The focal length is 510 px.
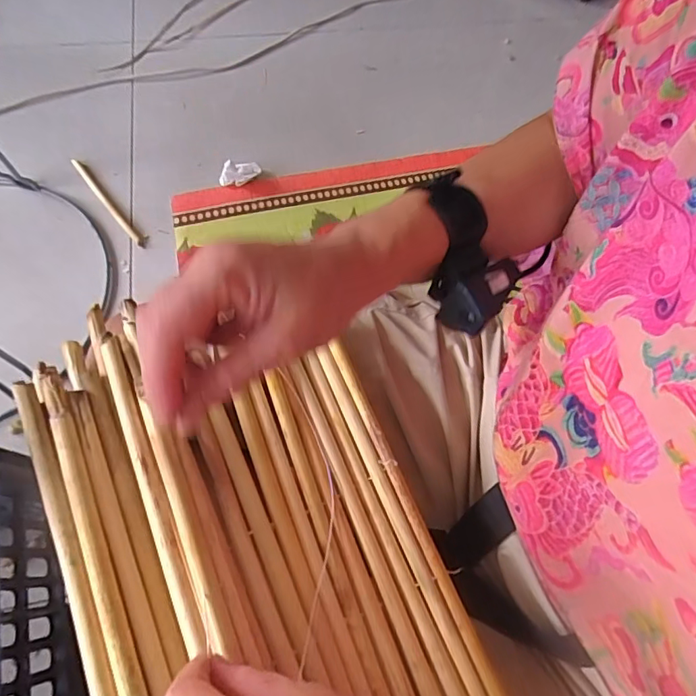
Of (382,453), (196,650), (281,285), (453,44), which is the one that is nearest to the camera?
(281,285)

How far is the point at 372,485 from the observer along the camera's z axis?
0.367 m

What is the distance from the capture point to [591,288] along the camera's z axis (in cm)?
26.2

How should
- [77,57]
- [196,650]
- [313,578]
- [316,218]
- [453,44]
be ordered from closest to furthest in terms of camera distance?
[196,650] < [313,578] < [316,218] < [77,57] < [453,44]

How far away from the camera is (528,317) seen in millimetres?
411

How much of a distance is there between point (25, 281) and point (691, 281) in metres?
0.681

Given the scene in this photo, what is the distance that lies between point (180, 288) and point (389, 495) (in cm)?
21.3

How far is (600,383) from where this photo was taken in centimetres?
26.8

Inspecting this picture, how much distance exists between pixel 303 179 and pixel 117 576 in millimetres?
549

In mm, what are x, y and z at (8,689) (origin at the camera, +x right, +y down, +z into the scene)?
(-182, 183, 299)

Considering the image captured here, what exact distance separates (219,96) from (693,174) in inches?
30.09

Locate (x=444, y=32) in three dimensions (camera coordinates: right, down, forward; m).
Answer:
(0.179, -0.585, 0.902)

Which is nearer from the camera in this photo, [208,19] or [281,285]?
[281,285]

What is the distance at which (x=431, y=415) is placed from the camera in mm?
428

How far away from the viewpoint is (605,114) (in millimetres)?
274

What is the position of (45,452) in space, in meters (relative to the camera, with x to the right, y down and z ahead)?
(-0.176, 0.060, 0.314)

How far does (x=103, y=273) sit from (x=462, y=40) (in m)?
0.740

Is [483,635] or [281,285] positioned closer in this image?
[281,285]

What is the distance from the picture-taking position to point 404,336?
1.415ft

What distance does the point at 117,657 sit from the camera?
0.912ft

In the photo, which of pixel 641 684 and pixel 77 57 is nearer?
pixel 641 684

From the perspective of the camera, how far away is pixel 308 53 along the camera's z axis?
840 mm

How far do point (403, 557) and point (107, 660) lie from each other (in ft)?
0.574
